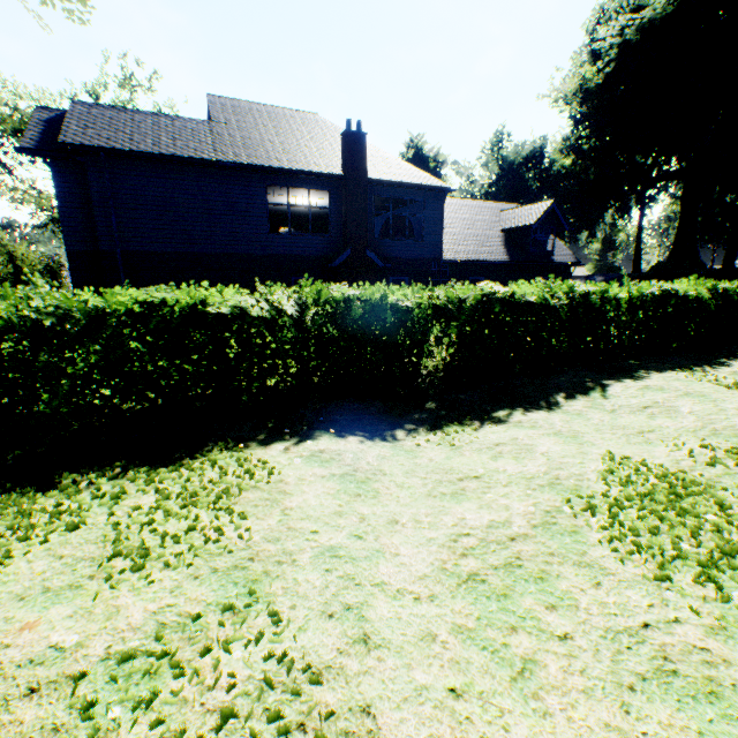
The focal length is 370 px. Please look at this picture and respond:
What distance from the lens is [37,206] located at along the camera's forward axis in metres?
41.4

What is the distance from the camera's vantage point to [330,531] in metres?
3.79

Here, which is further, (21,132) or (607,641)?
(21,132)

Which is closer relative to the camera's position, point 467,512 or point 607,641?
point 607,641

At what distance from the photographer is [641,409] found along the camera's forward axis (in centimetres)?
771

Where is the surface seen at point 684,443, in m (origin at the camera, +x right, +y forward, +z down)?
(5.31, 6.21, 1.25)

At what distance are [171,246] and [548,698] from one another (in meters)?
16.7

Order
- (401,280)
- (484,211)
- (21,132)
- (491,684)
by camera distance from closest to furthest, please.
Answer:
(491,684)
(401,280)
(484,211)
(21,132)

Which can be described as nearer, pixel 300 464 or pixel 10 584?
pixel 10 584

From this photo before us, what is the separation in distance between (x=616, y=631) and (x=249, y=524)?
340 cm

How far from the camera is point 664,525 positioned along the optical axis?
4.04 metres

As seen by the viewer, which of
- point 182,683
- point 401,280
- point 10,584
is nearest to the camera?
point 182,683

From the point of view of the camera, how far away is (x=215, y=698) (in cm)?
227

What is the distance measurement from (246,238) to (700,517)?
16.2 m

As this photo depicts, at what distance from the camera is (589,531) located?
404 centimetres

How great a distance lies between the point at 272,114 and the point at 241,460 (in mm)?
19815

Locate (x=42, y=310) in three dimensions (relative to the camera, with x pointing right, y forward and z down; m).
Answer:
(-5.00, 5.65, -0.89)

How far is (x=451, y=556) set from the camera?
3654mm

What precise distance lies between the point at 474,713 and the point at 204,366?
6.19m

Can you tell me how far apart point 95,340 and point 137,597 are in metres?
4.70

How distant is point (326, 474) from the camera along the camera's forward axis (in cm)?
493

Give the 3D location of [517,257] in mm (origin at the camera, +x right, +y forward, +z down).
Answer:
(8734, 21750, -6559)

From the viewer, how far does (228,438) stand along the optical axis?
582 cm
